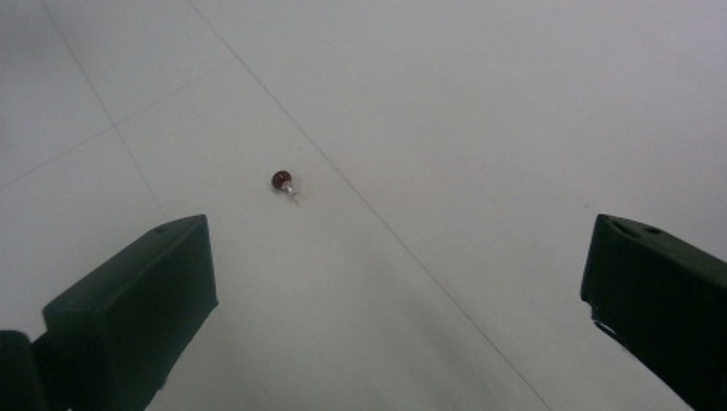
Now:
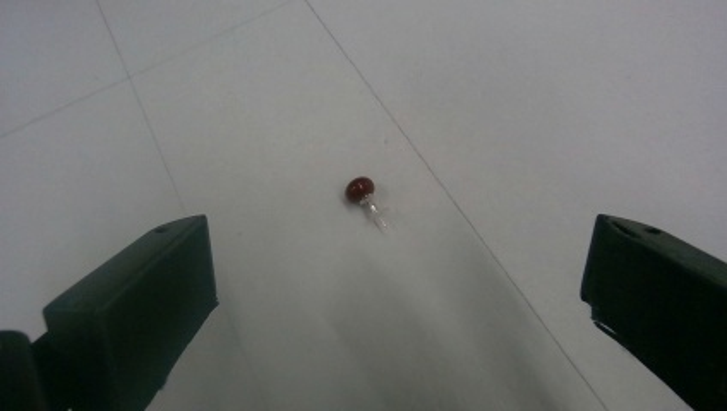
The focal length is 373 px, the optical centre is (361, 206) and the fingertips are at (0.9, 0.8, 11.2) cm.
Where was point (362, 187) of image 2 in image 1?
[283, 177]
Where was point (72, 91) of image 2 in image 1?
[71, 139]
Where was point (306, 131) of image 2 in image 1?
[243, 146]
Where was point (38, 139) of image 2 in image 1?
[48, 176]
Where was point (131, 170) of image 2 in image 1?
[121, 189]
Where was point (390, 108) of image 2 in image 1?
[301, 126]
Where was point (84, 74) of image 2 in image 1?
[79, 126]
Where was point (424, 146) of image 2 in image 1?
[325, 147]
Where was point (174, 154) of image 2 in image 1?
[152, 175]
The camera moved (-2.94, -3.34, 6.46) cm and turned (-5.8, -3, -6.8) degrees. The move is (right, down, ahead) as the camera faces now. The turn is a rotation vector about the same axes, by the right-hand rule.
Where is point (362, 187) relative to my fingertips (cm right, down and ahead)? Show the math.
In image 1: (283, 177)
Lens distortion: small
Without the rotation = (283, 177) rotated by (5.8, 3, 6.8) degrees = (308, 131)
Shift in y = 131 - 187 = -56 px
Pixels from centre = 131 - 206 = -75 px
Depth = (focal length · move down - pixels from centre · move ahead) / shift = (373 · (-3.34) - (-75) · 6.46) / (-56) = (-1245.82 - (-484.5)) / (-56) = -761.32 / (-56) = 13.6 cm
Right of the camera = (x - centre x) · depth / focal length = (362 - 361) · 13.6 / 373 = 0.0 cm
Down from the camera = (y - centre y) · depth / focal length = (187 - 206) · 13.6 / 373 = -0.7 cm
Offset = (right, down, depth) - fingertips = (0.0, -0.7, 13.6) - (0.9, 0.8, 11.2) = (-0.9, -1.5, 2.4) cm
Would closing now pinch that exact spot? no
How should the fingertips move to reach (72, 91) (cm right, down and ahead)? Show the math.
In image 1: (71, 139)
Lens distortion: small, but the point shifts too little to triangulate reliably
Depth by eye ≈ 17.0 cm
Right of the camera = (x - centre x) · depth / focal length = (72 - 361) · 17.0 / 373 = -13.2 cm
Down from the camera = (y - centre y) · depth / focal length = (91 - 206) · 17.0 / 373 = -5.2 cm
Offset = (right, down, depth) - fingertips = (-13.2, -5.2, 17.0) - (0.9, 0.8, 11.2) = (-14.1, -6.0, 5.8) cm
Would closing now pinch that exact spot? no
